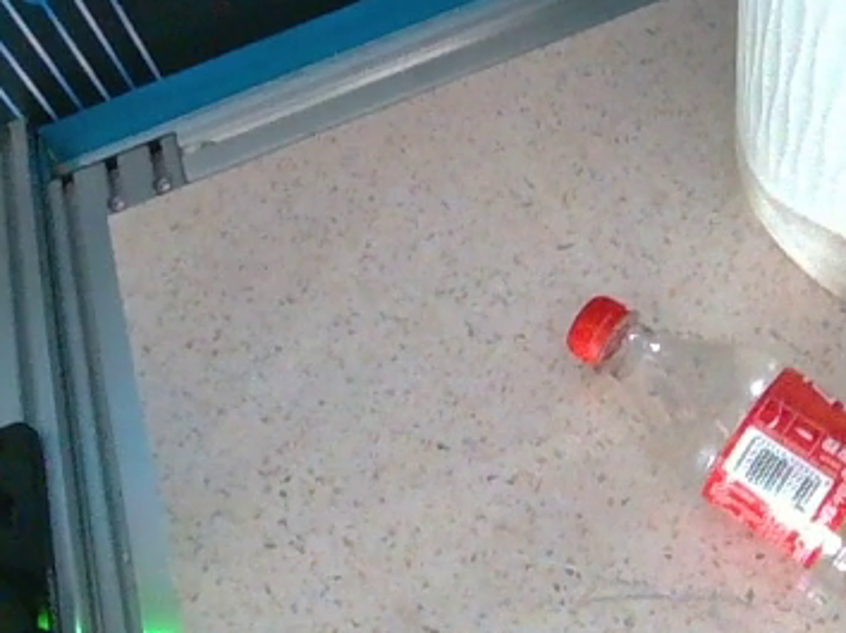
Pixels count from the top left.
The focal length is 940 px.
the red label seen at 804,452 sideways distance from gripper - 14.9 centimeters to the right
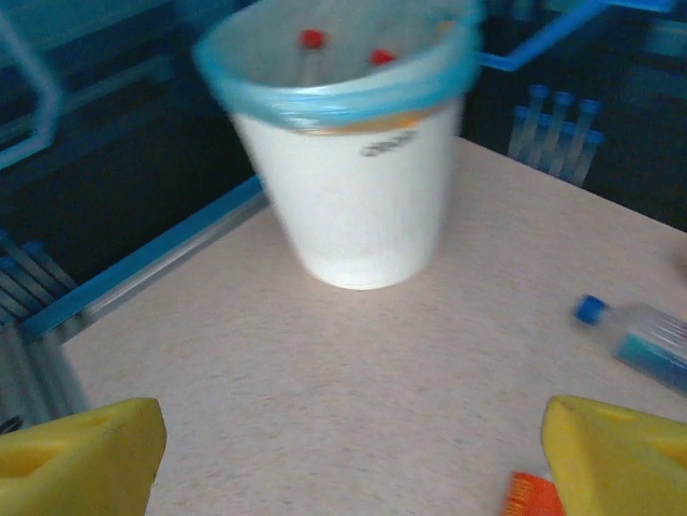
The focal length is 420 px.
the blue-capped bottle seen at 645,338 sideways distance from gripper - 29.8 centimeters to the right
